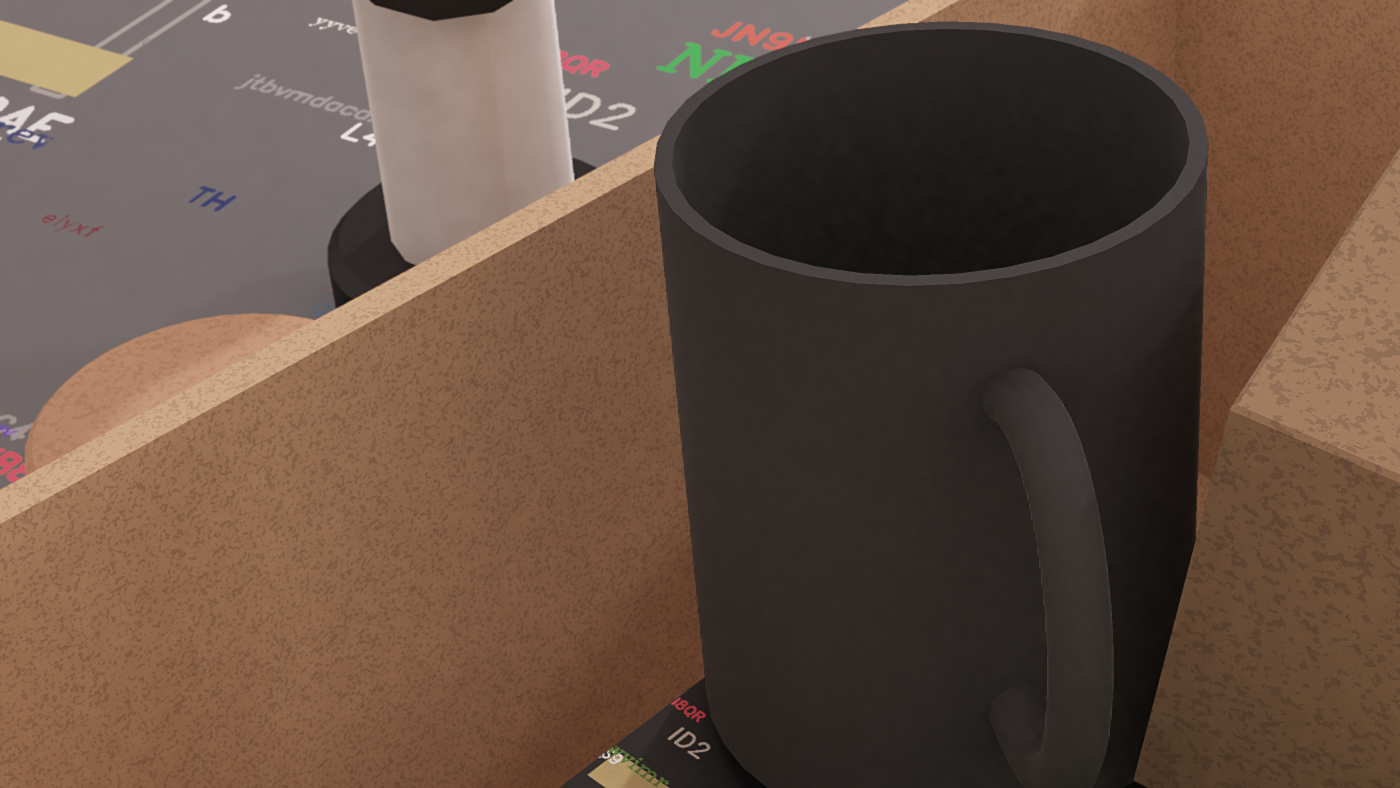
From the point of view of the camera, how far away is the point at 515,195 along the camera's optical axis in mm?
726

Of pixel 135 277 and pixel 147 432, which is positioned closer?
pixel 147 432

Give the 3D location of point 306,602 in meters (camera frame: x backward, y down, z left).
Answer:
(-0.500, 0.040, 0.075)

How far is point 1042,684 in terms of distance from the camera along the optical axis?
1.449 ft

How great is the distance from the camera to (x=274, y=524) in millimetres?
486

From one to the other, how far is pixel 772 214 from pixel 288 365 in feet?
0.30

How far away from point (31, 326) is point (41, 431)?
23.7 centimetres

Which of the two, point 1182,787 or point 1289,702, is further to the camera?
point 1182,787

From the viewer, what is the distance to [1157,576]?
44.7cm

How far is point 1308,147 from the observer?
0.62 meters

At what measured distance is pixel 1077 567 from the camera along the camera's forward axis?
38.7cm

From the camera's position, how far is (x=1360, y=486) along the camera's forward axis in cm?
38.1

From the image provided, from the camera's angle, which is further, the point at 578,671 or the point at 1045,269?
the point at 578,671

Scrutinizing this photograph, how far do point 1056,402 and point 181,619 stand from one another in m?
0.17

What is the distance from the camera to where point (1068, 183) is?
475 millimetres

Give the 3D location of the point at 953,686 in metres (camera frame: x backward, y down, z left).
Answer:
(-0.439, 0.049, -0.042)

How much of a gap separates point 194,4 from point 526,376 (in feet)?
1.60

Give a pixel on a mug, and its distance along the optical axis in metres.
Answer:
(932, 398), 0.408 metres
